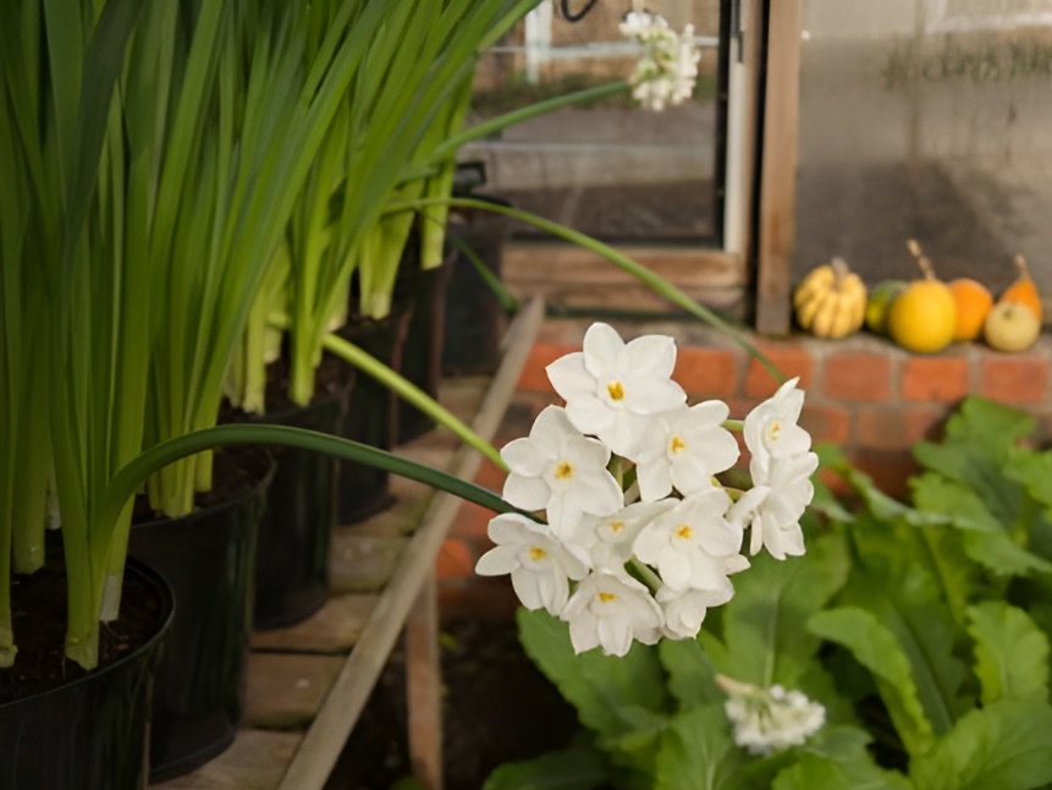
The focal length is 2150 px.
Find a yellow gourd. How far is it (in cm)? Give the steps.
Pixel: (923, 311)
Edges: (915, 241), (923, 352)
Size in the image = sqrt((923 - 915)^2 + (352 - 241)^2) = 111 px
Actual size: about 11.3 cm
Depth = focal length * actual size / size in the image = 2150 * 11.3 / 111 = 218.9 cm
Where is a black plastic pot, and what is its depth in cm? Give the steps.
Pixel: (204, 614)
Edges: (182, 773), (233, 453)
Size in the image = sqrt((233 - 182)^2 + (773 - 453)^2) = 324 px
Actual size: about 20.1 cm
Depth = focal length * actual size / size in the image = 2150 * 20.1 / 324 = 133.4 cm
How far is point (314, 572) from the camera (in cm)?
152.7
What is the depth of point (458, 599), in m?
2.474
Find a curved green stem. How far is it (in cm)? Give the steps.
Pixel: (281, 438)
Edges: (113, 478), (516, 508)
Size in the image = sqrt((516 - 113)^2 + (508 - 478)^2) = 404 px
Actual size: about 20.5 cm
Depth = focal length * actual size / size in the image = 2150 * 20.5 / 404 = 109.1 cm
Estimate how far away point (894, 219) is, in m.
2.212
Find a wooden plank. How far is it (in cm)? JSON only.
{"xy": [425, 690], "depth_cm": 203.4}
